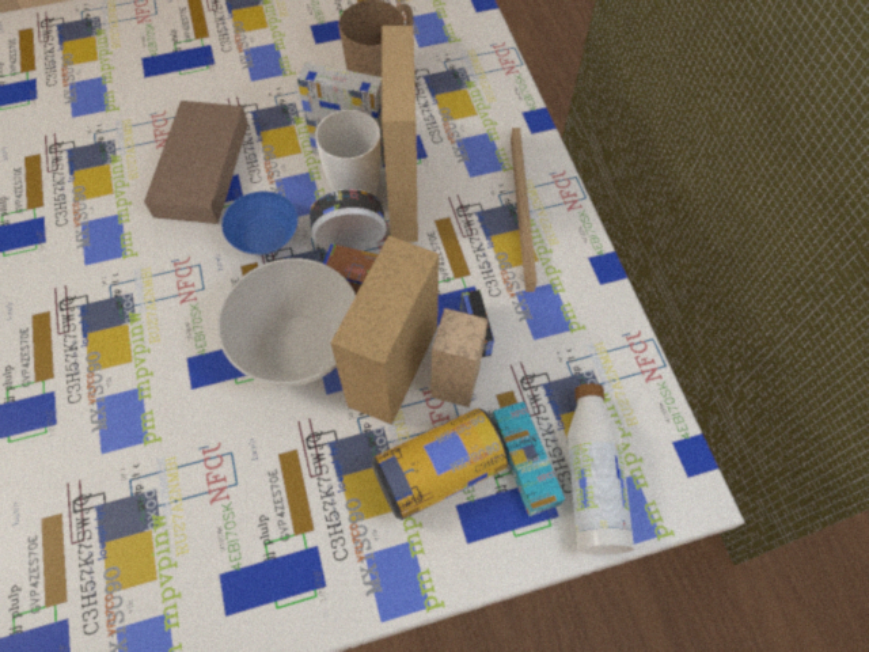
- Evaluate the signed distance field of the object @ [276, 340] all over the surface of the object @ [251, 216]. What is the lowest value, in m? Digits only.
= 0.04
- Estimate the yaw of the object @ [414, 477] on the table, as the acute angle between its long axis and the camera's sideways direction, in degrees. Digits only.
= 27
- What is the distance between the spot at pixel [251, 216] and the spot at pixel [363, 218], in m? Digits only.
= 0.16
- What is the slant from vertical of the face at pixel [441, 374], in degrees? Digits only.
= 0
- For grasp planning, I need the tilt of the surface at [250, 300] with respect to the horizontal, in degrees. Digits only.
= 62
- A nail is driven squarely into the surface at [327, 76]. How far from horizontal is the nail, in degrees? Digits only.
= 89
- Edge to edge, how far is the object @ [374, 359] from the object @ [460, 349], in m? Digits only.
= 0.02
